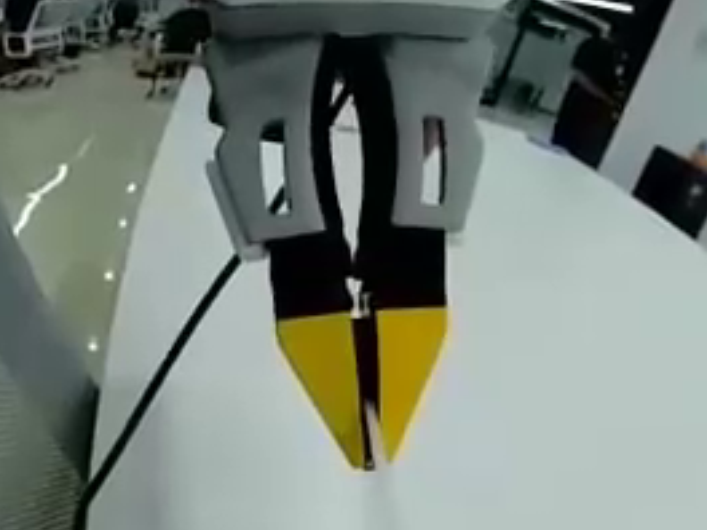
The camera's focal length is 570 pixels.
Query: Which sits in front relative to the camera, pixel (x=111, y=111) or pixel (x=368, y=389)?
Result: pixel (x=368, y=389)
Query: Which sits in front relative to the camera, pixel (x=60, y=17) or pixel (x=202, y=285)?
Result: pixel (x=202, y=285)
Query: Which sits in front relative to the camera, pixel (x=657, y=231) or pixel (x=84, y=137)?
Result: pixel (x=657, y=231)
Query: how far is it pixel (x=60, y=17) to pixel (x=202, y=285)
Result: ~541.1 centimeters
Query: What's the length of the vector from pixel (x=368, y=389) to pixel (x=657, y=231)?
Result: ~123.4 centimeters
